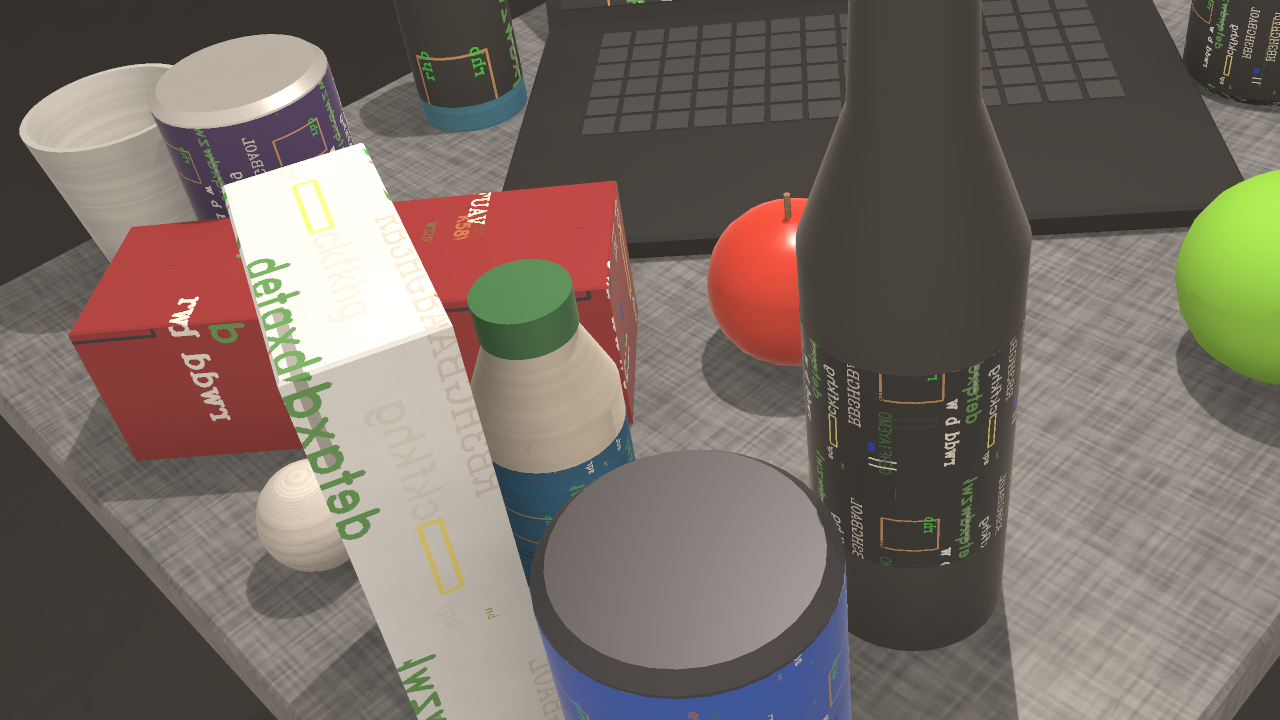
[request] What's the depth of the bottle near (542,395) in this frame?
A) 35.9 cm
B) 101.0 cm
C) 60.2 cm
D) 21.4 cm
[reply] A) 35.9 cm
[request] Between the ball near (298,521) and the box near (392,435), which is further from where the shot was taken?
A) the ball
B) the box
[reply] A) the ball
[request] How far is the ball near (298,521) away from the spot at pixel (1057,294)?
A) 31.0 cm
B) 19.4 cm
[reply] A) 31.0 cm
[request] For this image, determine the depth of the spot at pixel (1020,556).
A) 41.7 cm
B) 29.7 cm
[reply] A) 41.7 cm
[request] Estimate the real-world distance between the laptop near (776,98) and the box near (392,435).
A) 24.8 cm
B) 9.1 cm
C) 15.0 cm
D) 41.1 cm
[reply] D) 41.1 cm
[request] Answer this for the image: the spot at pixel (1114,502) closer to the camera than the laptop near (776,98)?
A) Yes
B) No
[reply] A) Yes
